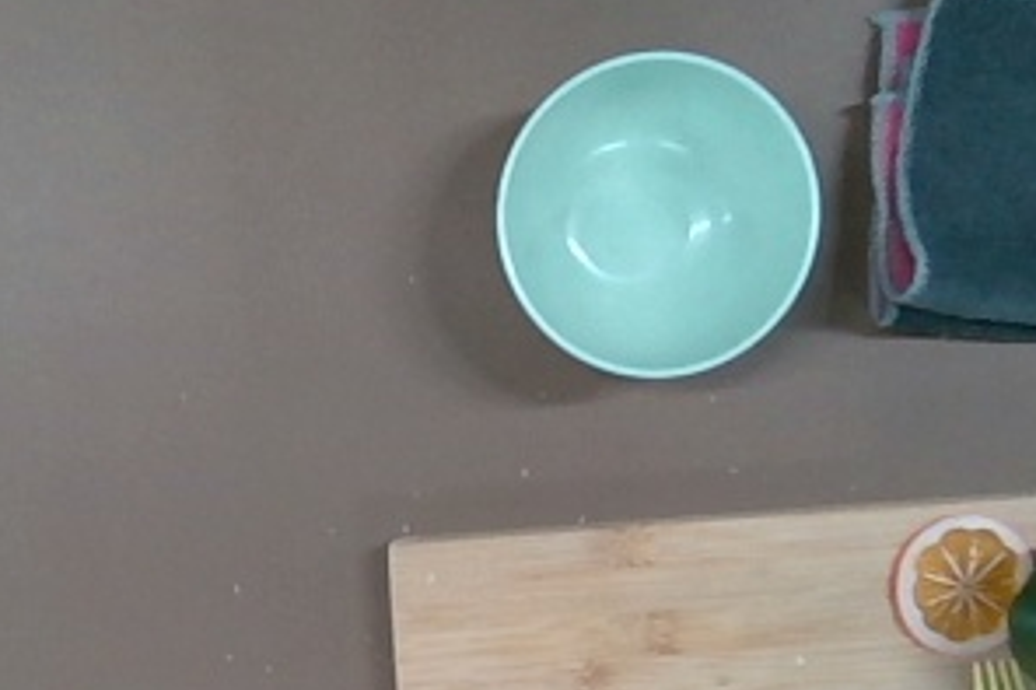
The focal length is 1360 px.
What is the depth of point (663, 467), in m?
0.56
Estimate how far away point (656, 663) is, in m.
0.56
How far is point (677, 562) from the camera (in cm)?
55.4
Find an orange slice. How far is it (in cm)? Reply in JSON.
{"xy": [960, 572], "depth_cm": 54.7}
